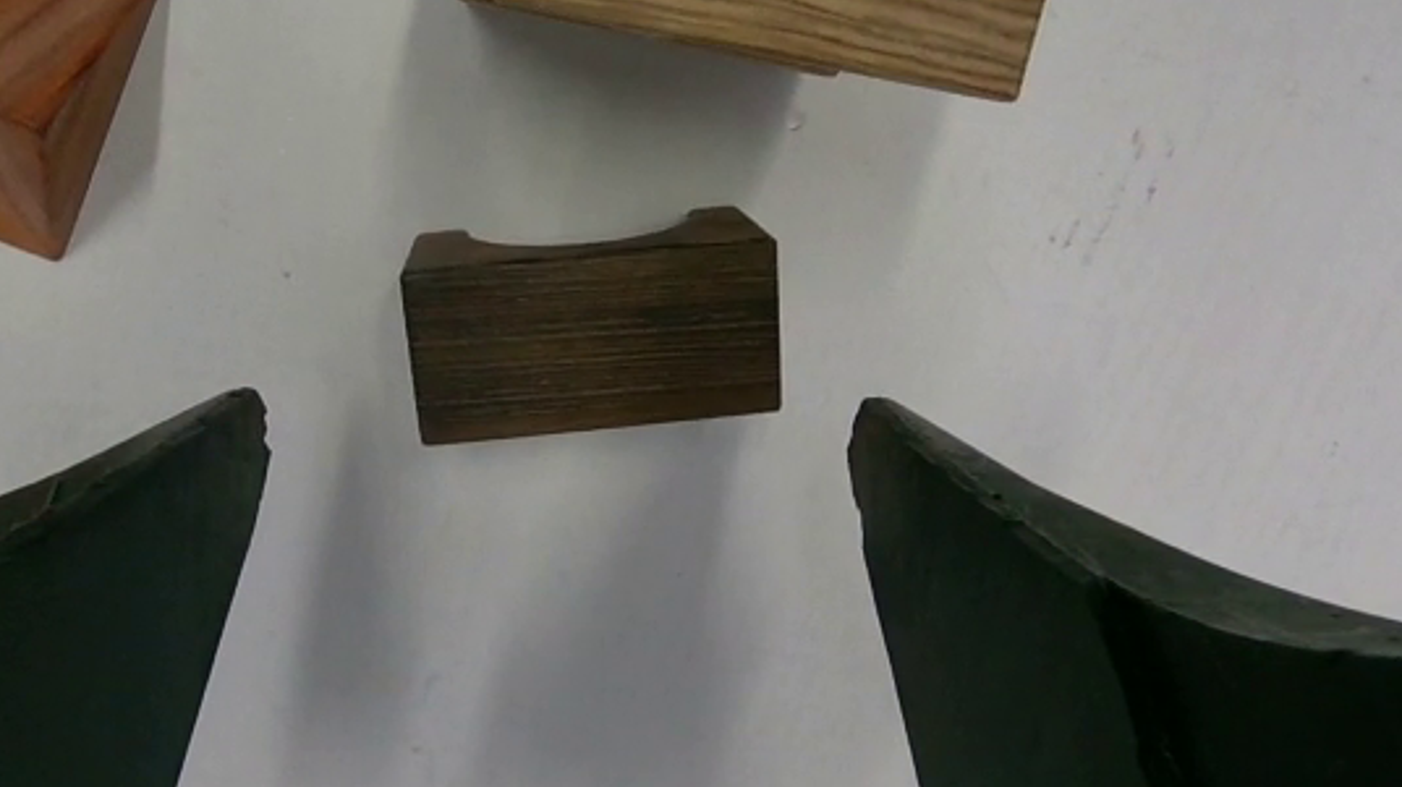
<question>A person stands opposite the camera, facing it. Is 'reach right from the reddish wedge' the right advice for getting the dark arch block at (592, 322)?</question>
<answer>no</answer>
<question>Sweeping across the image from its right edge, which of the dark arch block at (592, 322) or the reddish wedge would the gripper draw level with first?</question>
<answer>the dark arch block</answer>
